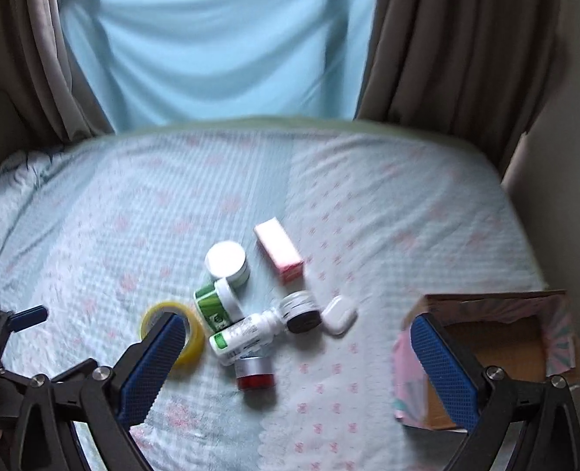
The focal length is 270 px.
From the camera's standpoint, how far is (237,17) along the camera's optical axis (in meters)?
0.654

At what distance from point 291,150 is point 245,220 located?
228 millimetres

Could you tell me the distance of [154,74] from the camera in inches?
31.68

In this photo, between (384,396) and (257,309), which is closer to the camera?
(384,396)

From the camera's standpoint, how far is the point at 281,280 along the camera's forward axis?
16.51 inches

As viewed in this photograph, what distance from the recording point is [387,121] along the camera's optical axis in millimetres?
756

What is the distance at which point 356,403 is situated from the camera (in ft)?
1.004

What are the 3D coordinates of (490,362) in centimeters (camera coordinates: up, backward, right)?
(-20.5, -30.4, 32.1)

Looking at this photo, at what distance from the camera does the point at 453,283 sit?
402 mm

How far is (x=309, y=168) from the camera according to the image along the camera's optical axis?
22.99 inches

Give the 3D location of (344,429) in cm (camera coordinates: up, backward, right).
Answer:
(-26.1, -28.5, 7.1)

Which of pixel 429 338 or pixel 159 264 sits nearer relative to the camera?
pixel 429 338

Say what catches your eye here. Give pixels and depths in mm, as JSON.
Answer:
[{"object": "red box", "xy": [280, 254], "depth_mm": 421}, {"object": "yellow tape roll", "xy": [192, 336], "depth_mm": 362}, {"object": "black-and-silver jar", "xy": [303, 312], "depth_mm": 350}, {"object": "green-and-white jar", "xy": [217, 304], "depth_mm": 355}, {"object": "white-lidded tub", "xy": [227, 265], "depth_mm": 414}, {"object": "white bottle", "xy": [248, 332], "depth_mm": 346}]

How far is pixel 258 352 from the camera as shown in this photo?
14.11 inches

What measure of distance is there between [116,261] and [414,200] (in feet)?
2.073

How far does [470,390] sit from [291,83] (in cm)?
99.7

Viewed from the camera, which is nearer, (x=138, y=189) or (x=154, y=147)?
(x=138, y=189)

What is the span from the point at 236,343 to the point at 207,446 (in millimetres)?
165
